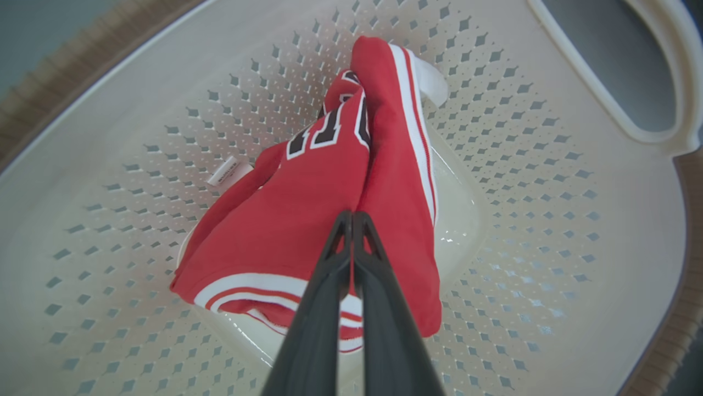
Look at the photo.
Along the viewing direction, how far away is the small white label at (x=230, y=170)? Answer in a sentence.
The distance from the camera to the small white label at (x=230, y=170) is 214 millimeters.
The point at (x=604, y=61): how much farther than the point at (x=485, y=273)? Answer in a sentence.
The distance from the camera to the point at (x=604, y=61) minus the distance to the point at (x=485, y=273) comes out to 112 millimeters.
Not the pixel distance, the real one: how far is the small white label at (x=230, y=170) from the point at (x=408, y=30)? Answer in a sentence.
From the small white label at (x=230, y=170) to the point at (x=408, y=30) it is 166 millimeters.
